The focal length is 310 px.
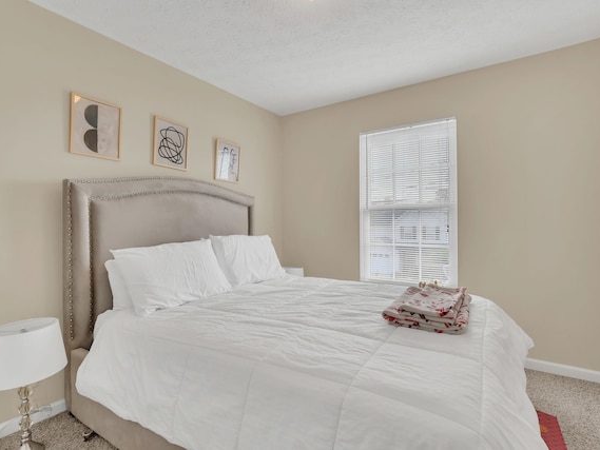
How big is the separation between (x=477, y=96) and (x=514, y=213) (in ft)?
3.62

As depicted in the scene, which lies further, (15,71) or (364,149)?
(364,149)

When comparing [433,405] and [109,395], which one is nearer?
[433,405]

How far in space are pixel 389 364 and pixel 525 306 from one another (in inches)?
86.7

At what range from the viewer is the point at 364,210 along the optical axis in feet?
11.4

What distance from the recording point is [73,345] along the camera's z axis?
6.50 feet

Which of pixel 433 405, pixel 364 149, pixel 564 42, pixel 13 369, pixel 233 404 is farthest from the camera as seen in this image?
pixel 364 149

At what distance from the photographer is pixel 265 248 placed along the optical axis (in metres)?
2.99

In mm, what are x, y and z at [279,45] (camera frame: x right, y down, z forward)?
(-155, -1396, 2447)

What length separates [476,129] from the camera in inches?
113

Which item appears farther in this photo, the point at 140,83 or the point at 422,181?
the point at 422,181

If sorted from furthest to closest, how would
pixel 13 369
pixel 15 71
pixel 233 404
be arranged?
pixel 15 71 > pixel 13 369 > pixel 233 404

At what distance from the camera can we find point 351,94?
3.40m

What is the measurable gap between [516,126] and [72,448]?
12.6 ft

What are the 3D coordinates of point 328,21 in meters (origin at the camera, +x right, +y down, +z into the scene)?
(0.20, -1.40, 2.16)

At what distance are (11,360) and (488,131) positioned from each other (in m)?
3.58

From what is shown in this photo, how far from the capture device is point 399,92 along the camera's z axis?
10.6 ft

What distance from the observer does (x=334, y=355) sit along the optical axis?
1222 mm

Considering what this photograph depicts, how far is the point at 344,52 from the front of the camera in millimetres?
2544

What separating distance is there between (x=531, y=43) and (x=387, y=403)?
291 centimetres

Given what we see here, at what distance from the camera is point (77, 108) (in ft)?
7.02

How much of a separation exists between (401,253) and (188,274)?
83.8 inches

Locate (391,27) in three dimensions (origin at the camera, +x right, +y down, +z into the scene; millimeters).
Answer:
(650, -1397, 2225)
